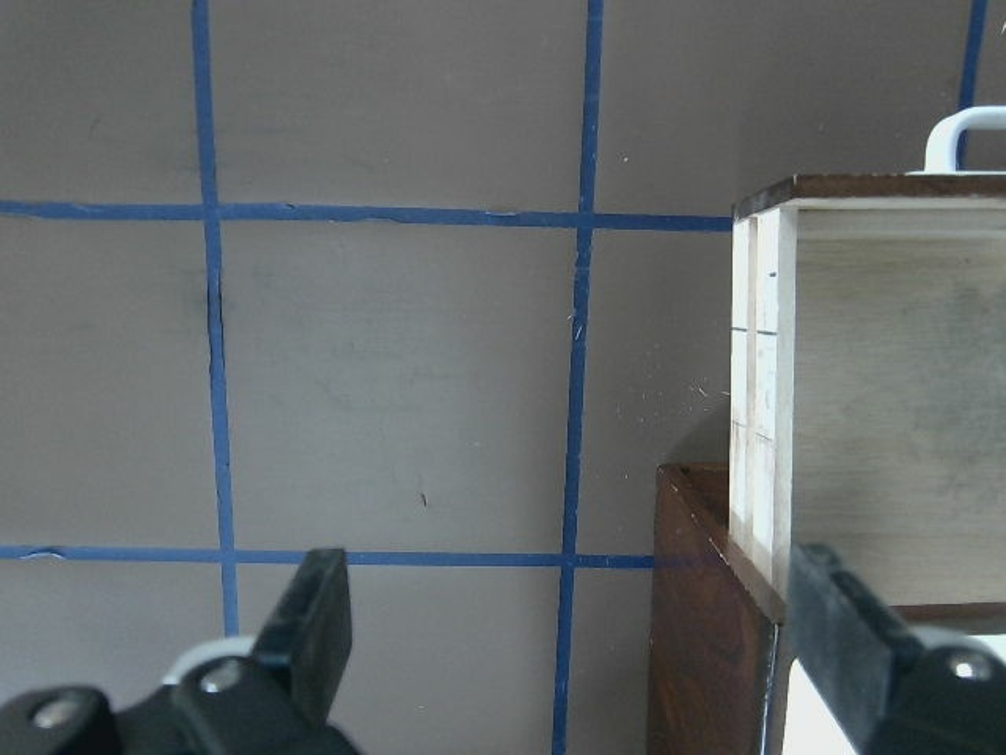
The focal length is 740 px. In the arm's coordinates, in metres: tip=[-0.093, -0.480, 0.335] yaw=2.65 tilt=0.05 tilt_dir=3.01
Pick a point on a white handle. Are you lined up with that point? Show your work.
White handle: at (954, 126)
Where the gripper would land: (522, 339)
Error right in the image ~ 0.193 m
Error up in the image ~ 0.112 m
Image right, in the arm's axes = (cos(yaw), sin(yaw)) = (cos(2.65), sin(2.65)) = (-0.882, 0.472)
Image up, in the arm's axes = (-sin(yaw), cos(yaw)) = (-0.472, -0.882)
Move = error right * image right + error up * image up = 0.193 * (-0.882, 0.472) + 0.112 * (-0.472, -0.882) = (-0.223, -0.008) m
Target = tip + move = (-0.093, -0.480) + (-0.223, -0.008) = (-0.316, -0.488) m
Distance to move = sqrt((-0.223)**2 + (-0.008)**2) = 0.223 m
Lined up (within 0.02 m)? 0.223 >= 0.02, so no
